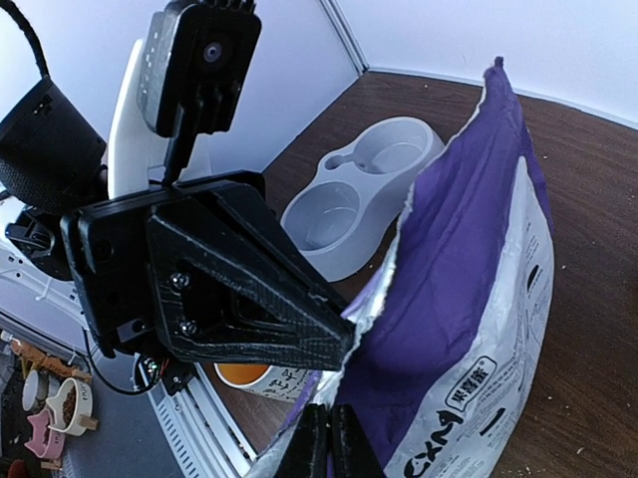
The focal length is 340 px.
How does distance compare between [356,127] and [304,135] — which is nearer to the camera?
[356,127]

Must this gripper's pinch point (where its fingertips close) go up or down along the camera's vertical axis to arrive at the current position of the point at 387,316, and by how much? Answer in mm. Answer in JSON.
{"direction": "up", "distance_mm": 32}

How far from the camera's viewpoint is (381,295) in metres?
0.088

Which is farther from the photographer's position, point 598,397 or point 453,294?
point 598,397

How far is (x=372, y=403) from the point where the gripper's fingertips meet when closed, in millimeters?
14

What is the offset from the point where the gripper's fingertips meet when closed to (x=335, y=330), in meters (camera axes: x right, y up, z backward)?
(0.002, 0.028, 0.000)

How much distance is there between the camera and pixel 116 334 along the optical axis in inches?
4.69

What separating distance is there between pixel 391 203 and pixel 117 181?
0.391 m

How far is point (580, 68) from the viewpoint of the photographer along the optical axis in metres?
0.387

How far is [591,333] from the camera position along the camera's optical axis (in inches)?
10.68

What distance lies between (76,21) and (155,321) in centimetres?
61.1

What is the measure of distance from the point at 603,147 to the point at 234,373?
1.909ft

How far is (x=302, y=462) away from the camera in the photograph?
6.1cm

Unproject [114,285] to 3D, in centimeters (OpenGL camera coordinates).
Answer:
(-8.0, -1.9, -11.1)

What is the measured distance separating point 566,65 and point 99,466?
111.0 cm

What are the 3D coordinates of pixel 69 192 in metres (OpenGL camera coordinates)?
(-0.133, 0.023, -0.141)

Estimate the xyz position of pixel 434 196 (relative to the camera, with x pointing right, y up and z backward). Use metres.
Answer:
(0.030, 0.011, -0.089)

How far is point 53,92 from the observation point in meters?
0.125

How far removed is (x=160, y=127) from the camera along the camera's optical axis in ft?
0.338

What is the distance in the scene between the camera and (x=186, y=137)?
11.6 cm

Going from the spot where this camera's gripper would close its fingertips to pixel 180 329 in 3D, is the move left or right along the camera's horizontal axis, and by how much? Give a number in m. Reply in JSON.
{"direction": "left", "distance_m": 0.056}

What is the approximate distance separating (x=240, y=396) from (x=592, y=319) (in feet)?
1.492

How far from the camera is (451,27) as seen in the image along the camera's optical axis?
528mm

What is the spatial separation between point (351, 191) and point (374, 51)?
0.471 meters

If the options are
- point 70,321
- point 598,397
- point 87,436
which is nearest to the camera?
point 598,397

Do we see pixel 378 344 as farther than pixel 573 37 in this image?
No

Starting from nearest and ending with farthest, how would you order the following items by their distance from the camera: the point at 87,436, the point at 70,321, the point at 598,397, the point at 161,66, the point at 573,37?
1. the point at 161,66
2. the point at 598,397
3. the point at 573,37
4. the point at 87,436
5. the point at 70,321
